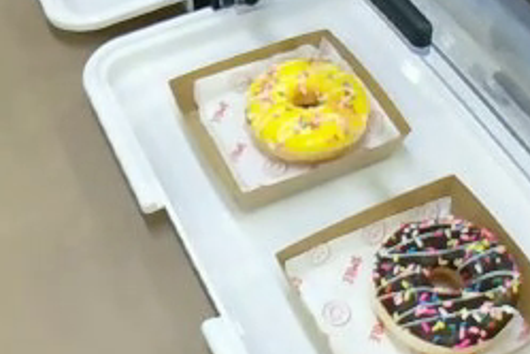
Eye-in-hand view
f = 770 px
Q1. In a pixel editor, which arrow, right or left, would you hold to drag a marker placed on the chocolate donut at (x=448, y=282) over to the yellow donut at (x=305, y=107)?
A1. left

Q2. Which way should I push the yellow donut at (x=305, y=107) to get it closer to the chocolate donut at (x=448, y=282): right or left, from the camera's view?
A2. right

